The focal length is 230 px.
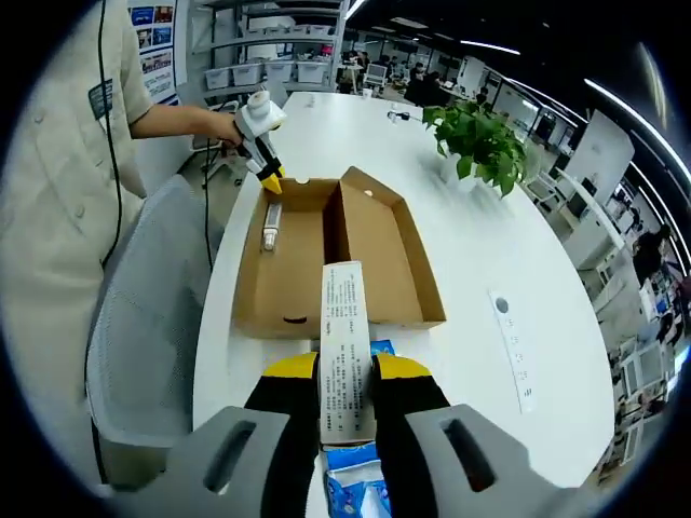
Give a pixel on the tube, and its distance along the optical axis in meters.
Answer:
(270,225), 0.421 meters

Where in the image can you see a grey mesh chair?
(140, 345)

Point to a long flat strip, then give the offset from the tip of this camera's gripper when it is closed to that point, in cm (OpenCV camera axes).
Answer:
[510,345], offset (32.7, 13.3, 22.7)

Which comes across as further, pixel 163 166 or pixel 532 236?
pixel 163 166

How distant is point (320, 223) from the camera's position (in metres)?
0.480

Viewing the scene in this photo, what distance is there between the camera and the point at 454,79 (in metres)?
4.368

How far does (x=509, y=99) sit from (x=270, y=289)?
23.198ft

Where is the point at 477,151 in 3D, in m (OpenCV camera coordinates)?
(0.369, -0.292, 0.518)

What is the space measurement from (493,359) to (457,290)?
16.6 cm

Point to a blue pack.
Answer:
[362,486]

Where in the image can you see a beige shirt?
(65, 162)

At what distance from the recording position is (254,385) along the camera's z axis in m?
0.270

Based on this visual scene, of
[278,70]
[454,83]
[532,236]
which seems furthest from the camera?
[454,83]

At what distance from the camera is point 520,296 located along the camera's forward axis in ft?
1.442

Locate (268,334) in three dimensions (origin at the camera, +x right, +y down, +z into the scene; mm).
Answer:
(-110, 110, 291)

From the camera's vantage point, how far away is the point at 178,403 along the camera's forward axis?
217 millimetres

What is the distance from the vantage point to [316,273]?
403mm

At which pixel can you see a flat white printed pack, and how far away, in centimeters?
(343, 324), 12.2 centimeters

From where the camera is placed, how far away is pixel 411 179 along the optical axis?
66.7 centimetres

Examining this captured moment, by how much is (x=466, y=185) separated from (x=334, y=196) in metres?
0.478

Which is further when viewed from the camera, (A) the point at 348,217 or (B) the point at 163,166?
(B) the point at 163,166

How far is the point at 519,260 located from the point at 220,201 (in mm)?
1875

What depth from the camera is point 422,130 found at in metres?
1.053
